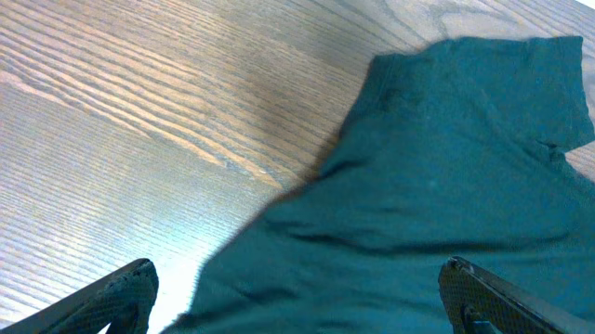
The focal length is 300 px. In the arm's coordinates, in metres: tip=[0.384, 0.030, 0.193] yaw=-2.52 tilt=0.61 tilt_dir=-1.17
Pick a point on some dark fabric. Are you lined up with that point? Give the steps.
Dark fabric: pixel (449, 181)
Spot straight below the gripper: (266, 229)
Gap right in the picture ≈ 0.194 m
Gap up in the picture ≈ 0.051 m
Picture right, in the arm's axes = (cos(yaw), sin(yaw)) = (cos(-2.52), sin(-2.52)) = (-0.813, -0.582)
Picture up, in the arm's axes = (-sin(yaw), cos(yaw)) = (0.582, -0.813)
Move = gap right × picture right + gap up × picture up = 0.194 × (-0.813, -0.582) + 0.051 × (0.582, -0.813) = (-0.128, -0.154) m
Target = tip + move = (0.384, 0.030) + (-0.128, -0.154) = (0.256, -0.124) m
Distance to move = √((-0.128)² + (-0.154)²) = 0.200 m
Lined up (within 0.02 m)? 0.200 ≥ 0.02, so no
